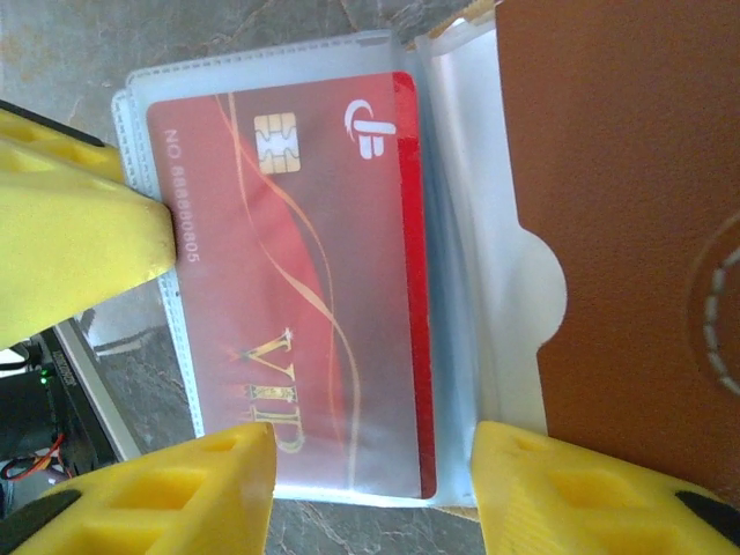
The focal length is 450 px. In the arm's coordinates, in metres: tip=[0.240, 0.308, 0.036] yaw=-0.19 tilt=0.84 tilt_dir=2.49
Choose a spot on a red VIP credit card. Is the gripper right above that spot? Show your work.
Red VIP credit card: at (291, 184)
Going straight down, the gripper lands at: (376, 443)
Gap right in the image ≈ -0.010 m
Gap up in the image ≈ 0.052 m
Image right, in the arm's axes = (cos(yaw), sin(yaw)) = (cos(-0.19), sin(-0.19)) = (0.982, -0.189)
Image up, in the arm's axes = (-sin(yaw), cos(yaw)) = (0.189, 0.982)
Move = gap right × image right + gap up × image up = -0.010 × (0.982, -0.189) + 0.052 × (0.189, 0.982) = (0.000, 0.053) m
Goal = tip + move = (0.240, 0.308) + (0.000, 0.053) = (0.240, 0.361) m
Length of the move = √(0.000² + 0.053²) = 0.053 m
Lined up (within 0.02 m)? 0.053 ≥ 0.02, so no
